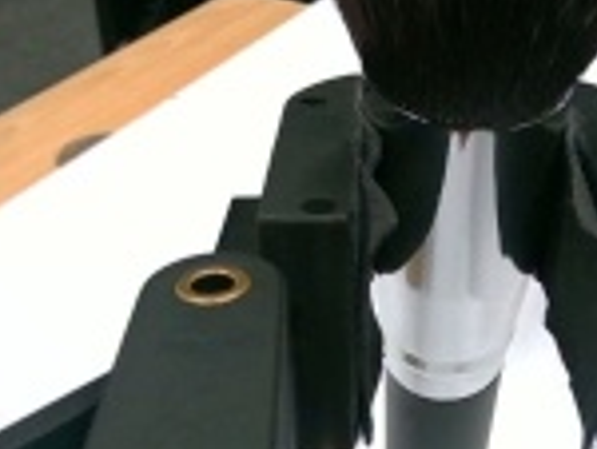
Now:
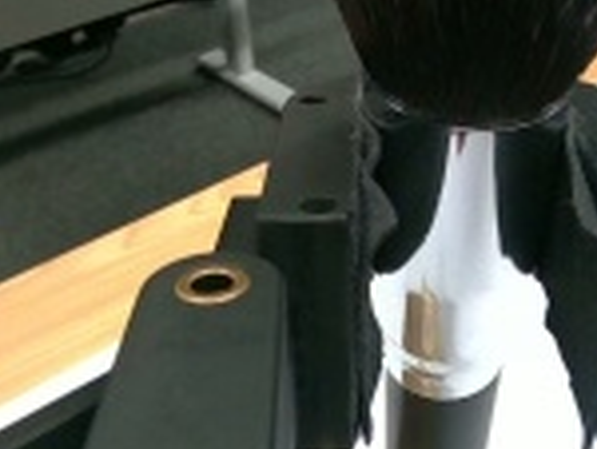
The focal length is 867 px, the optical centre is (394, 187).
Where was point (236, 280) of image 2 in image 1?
on the gripper
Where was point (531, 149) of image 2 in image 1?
on the gripper
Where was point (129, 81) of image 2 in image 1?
out of view
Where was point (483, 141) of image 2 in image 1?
moved
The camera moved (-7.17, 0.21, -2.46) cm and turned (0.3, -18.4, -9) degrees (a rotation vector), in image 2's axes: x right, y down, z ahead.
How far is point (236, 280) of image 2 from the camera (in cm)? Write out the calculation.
Match in image 1: it moves with the camera, so can't triangulate
Depth by eye ≈ 7.7 cm
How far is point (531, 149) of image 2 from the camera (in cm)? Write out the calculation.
Match in image 1: it moves with the camera, so can't triangulate
Depth by eye ≈ 9.7 cm
